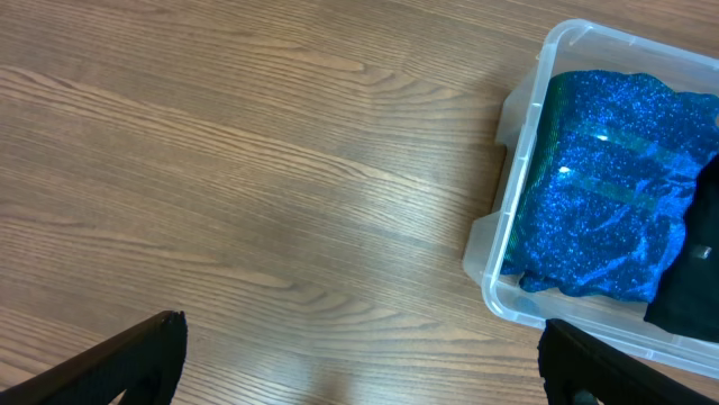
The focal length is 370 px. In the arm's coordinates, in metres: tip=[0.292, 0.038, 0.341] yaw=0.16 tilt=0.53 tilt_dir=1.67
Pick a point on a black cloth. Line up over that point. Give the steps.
Black cloth: at (682, 309)
Where the gripper would land: (349, 250)
Offset right in the picture ≈ 0.318 m
Offset up in the picture ≈ -0.047 m
Picture right, in the arm's axes = (cos(yaw), sin(yaw)) = (cos(0.16), sin(0.16)) = (0.987, 0.159)
Picture up, in the arm's axes = (-sin(yaw), cos(yaw)) = (-0.159, 0.987)
Move = offset right × picture right + offset up × picture up = 0.318 × (0.987, 0.159) + (-0.047) × (-0.159, 0.987) = (0.321, 0.004) m
New position = tip + move = (0.292, 0.038) + (0.321, 0.004) = (0.613, 0.042) m
Distance to move = √(0.321² + 0.004²) = 0.321 m
Lined up already (within 0.02 m)? 0.321 ≥ 0.02, so no
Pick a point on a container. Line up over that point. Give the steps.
Container: at (585, 46)
Where the gripper would land: (349, 250)
Offset right in the picture ≈ 0.216 m
Offset up in the picture ≈ 0.199 m
Picture right, in the arm's axes = (cos(yaw), sin(yaw)) = (cos(0.16), sin(0.16)) = (0.987, 0.159)
Picture up, in the arm's axes = (-sin(yaw), cos(yaw)) = (-0.159, 0.987)
Move = offset right × picture right + offset up × picture up = 0.216 × (0.987, 0.159) + 0.199 × (-0.159, 0.987) = (0.182, 0.231) m
New position = tip + move = (0.292, 0.038) + (0.182, 0.231) = (0.474, 0.269) m
Distance to move = √(0.182² + 0.231²) = 0.294 m
Lined up already (within 0.02 m)? 0.294 ≥ 0.02, so no
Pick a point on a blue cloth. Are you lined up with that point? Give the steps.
Blue cloth: at (627, 133)
Where the gripper would land: (349, 250)
Offset right in the picture ≈ 0.245 m
Offset up in the picture ≈ 0.114 m
Picture right, in the arm's axes = (cos(yaw), sin(yaw)) = (cos(0.16), sin(0.16)) = (0.987, 0.159)
Picture up, in the arm's axes = (-sin(yaw), cos(yaw)) = (-0.159, 0.987)
Move = offset right × picture right + offset up × picture up = 0.245 × (0.987, 0.159) + 0.114 × (-0.159, 0.987) = (0.224, 0.151) m
New position = tip + move = (0.292, 0.038) + (0.224, 0.151) = (0.516, 0.189) m
Distance to move = √(0.224² + 0.151²) = 0.270 m
Lined up (within 0.02 m)? 0.270 ≥ 0.02, so no
